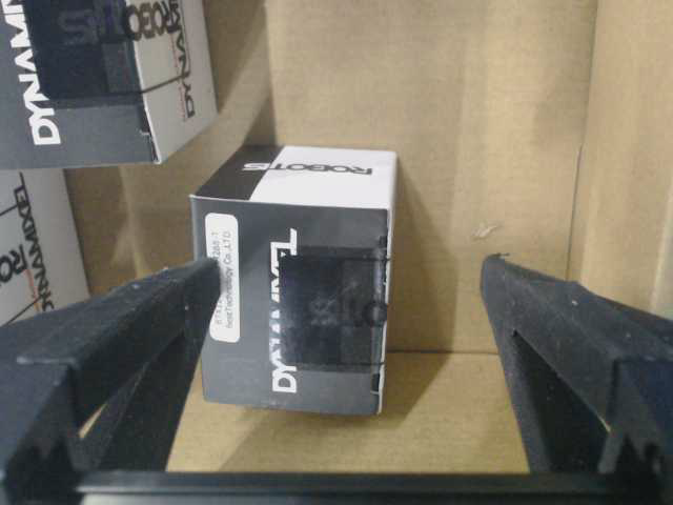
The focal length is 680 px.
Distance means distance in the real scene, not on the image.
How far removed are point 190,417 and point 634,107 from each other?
147 millimetres

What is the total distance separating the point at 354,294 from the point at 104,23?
8.2 cm

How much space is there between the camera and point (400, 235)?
0.707 feet

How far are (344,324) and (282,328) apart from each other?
0.051 ft

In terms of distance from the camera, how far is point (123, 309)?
114mm

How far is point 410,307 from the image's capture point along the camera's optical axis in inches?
8.86

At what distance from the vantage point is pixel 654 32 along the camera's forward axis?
14.4cm

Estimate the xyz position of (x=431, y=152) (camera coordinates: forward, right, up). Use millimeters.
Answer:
(204, 30, 33)

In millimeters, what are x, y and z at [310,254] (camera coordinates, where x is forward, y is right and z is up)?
(162, -5, 2)

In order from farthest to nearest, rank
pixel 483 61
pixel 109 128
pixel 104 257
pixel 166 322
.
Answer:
1. pixel 104 257
2. pixel 483 61
3. pixel 109 128
4. pixel 166 322

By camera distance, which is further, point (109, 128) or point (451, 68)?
point (451, 68)

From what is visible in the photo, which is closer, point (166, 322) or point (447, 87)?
point (166, 322)

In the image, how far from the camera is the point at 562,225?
20.9cm

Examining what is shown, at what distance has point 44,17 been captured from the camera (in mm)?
146

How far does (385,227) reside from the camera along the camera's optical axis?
158 mm

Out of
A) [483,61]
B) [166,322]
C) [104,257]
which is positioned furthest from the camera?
[104,257]

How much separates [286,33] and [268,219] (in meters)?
0.07

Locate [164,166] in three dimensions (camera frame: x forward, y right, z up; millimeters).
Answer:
(214, -52, 30)

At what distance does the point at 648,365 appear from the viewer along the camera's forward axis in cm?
9.2

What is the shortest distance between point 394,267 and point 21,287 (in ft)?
0.37

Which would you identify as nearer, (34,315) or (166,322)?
(166,322)

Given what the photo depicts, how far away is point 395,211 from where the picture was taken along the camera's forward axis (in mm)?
213

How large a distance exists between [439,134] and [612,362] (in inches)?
4.60
